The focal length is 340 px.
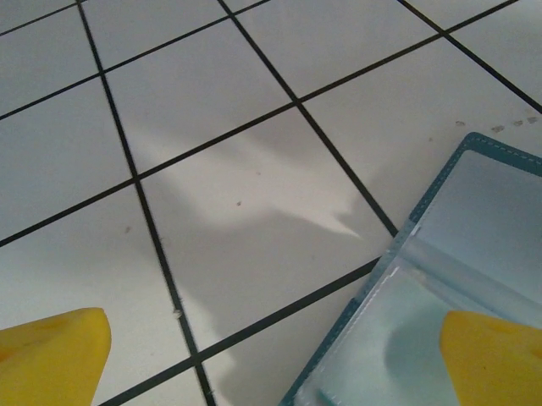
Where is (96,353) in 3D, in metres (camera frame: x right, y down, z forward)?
(-0.046, 0.040, 0.088)

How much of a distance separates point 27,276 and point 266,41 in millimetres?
193

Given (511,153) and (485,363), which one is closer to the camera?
(485,363)

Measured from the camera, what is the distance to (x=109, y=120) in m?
0.207

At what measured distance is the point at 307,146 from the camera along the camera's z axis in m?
0.176

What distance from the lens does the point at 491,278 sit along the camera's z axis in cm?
12.9

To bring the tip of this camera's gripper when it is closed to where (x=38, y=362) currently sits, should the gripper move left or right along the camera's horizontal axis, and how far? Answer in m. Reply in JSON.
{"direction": "left", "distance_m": 0.048}

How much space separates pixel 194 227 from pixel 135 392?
0.242ft

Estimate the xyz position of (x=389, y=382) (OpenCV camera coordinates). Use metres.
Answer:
(0.043, 0.064, 0.120)

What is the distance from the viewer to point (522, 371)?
0.215 feet

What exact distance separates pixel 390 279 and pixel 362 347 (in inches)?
1.17

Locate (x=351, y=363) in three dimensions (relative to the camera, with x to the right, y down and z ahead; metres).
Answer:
(0.031, 0.060, 0.125)

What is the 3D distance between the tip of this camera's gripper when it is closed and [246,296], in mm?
53

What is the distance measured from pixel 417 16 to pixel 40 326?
0.247 meters

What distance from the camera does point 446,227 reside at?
144 mm

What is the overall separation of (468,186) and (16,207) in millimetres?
236

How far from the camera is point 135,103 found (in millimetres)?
211

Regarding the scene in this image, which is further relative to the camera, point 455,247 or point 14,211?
point 14,211

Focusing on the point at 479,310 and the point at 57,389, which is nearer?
the point at 57,389

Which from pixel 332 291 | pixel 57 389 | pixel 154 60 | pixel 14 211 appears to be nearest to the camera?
pixel 57 389

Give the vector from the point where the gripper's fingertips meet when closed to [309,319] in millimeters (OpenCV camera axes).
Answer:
(15, 13, 43)

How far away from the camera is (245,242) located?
156 millimetres

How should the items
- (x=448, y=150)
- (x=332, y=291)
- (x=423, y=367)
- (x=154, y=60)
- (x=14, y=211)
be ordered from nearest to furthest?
(x=423, y=367)
(x=332, y=291)
(x=448, y=150)
(x=14, y=211)
(x=154, y=60)

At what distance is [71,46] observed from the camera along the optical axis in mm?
250

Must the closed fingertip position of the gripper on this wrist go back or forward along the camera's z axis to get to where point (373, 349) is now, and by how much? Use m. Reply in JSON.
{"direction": "forward", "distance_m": 0.033}

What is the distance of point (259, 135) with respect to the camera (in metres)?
0.184

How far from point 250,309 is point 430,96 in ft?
0.477
